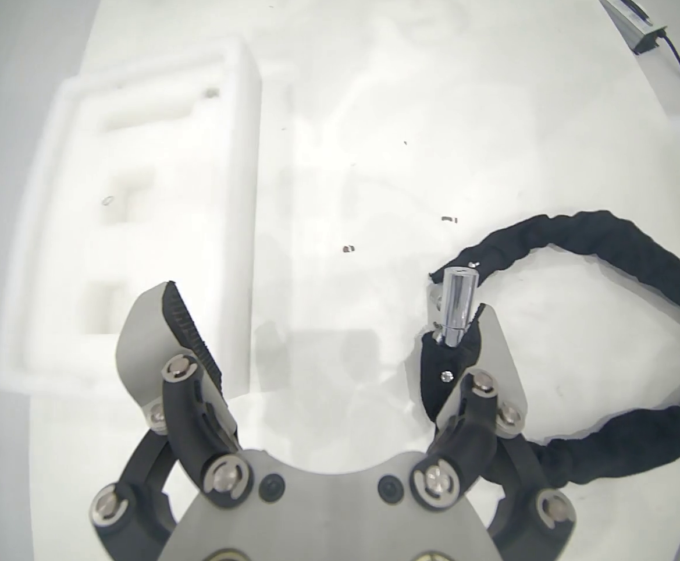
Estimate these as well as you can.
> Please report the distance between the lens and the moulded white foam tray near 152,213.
22.1 centimeters
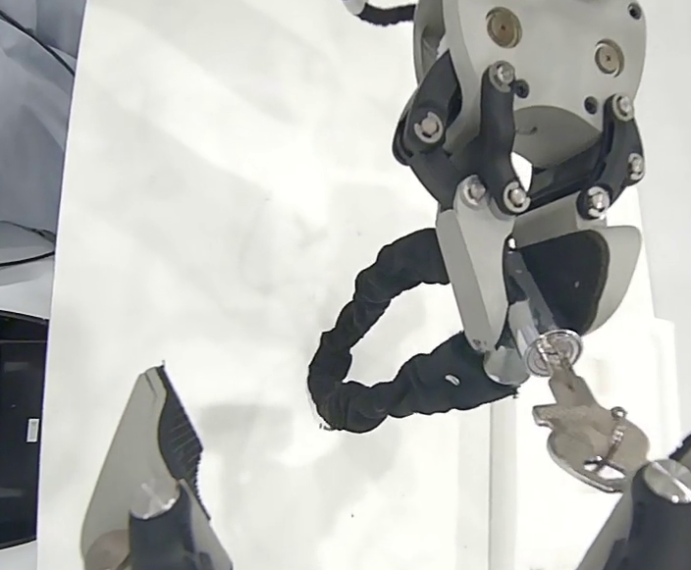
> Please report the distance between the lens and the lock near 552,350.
13.2 centimeters
